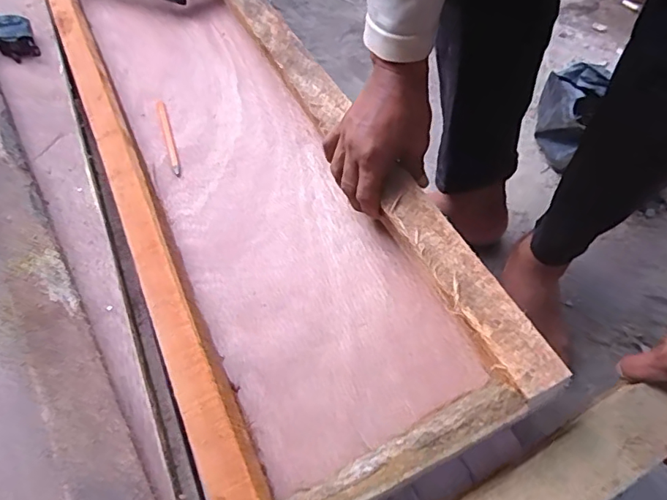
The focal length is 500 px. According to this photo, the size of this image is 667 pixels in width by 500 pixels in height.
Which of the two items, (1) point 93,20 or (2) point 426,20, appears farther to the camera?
(1) point 93,20

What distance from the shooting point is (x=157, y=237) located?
541 mm

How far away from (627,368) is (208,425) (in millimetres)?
380

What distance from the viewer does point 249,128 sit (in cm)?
66.4

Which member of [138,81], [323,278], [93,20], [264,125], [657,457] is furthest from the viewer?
[93,20]

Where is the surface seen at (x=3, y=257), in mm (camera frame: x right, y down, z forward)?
(-351, 8, 508)

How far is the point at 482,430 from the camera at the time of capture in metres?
0.382

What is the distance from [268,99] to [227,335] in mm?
342

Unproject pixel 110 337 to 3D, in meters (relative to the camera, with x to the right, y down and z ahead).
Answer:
(-0.224, 0.087, 0.484)

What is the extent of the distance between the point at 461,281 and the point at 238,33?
0.555 meters

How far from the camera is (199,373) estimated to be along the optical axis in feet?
1.496

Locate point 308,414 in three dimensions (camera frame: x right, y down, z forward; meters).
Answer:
(-0.025, 0.157, 0.473)

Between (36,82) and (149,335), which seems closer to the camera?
(149,335)

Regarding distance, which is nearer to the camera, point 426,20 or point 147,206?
point 426,20

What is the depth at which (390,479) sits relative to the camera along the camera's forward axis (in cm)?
38.3

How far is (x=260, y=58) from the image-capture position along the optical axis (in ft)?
2.365

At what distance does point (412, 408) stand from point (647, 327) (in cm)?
40.9

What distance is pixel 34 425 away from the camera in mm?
421

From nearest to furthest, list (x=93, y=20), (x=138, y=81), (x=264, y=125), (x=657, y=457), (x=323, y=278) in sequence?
(x=657, y=457)
(x=323, y=278)
(x=264, y=125)
(x=138, y=81)
(x=93, y=20)

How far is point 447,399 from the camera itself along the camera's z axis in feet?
1.480

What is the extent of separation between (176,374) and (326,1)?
101.4cm

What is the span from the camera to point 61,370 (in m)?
0.420

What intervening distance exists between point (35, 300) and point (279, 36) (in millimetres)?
434
